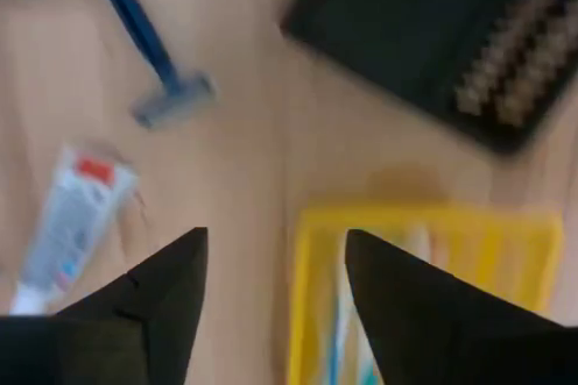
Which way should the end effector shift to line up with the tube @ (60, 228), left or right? Left.
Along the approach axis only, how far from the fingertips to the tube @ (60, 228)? 2.7 inches.
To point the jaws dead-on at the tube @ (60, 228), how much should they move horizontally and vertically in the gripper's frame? Left by 4.1 inches; down by 1.3 inches.
